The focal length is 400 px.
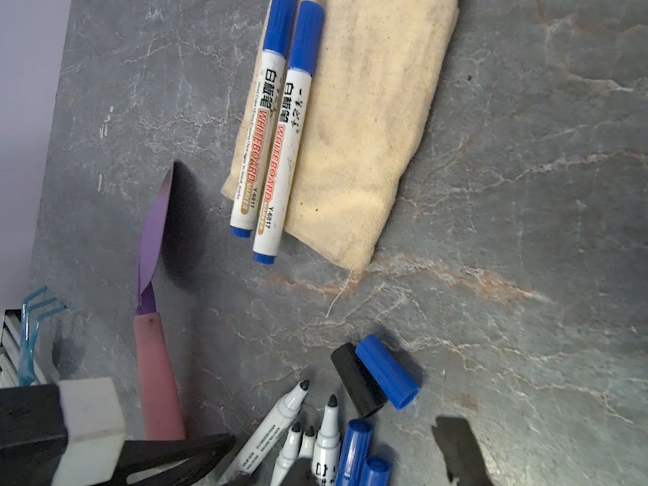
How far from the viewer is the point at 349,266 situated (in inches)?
7.85

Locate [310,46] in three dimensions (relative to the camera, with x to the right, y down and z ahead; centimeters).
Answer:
(-0.5, -10.0, 22.5)

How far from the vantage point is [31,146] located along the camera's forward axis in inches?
22.51

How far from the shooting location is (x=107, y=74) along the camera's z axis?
44.3 cm

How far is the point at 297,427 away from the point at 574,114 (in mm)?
200

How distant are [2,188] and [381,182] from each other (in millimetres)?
572

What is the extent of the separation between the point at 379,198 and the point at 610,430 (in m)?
0.128

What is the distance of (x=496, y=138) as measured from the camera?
6.46 inches

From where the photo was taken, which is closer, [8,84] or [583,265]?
[583,265]

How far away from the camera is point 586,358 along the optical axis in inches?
5.37

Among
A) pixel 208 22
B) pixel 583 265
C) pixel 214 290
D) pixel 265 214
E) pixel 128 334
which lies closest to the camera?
pixel 583 265

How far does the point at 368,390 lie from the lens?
19.3cm

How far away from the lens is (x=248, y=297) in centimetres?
27.4

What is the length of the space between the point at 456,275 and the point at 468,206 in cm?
2.9

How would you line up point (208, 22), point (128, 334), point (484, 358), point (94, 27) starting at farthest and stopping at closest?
point (94, 27) > point (128, 334) > point (208, 22) > point (484, 358)

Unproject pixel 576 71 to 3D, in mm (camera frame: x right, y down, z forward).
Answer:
(98, -62, 143)

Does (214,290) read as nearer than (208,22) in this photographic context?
Yes

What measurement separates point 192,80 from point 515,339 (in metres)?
0.296

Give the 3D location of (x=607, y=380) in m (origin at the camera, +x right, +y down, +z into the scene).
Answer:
(0.104, 0.047, 0.132)

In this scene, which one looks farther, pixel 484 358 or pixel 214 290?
pixel 214 290

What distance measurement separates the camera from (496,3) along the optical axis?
16.7 cm

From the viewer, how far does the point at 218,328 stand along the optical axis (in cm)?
29.5

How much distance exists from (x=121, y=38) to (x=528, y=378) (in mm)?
453
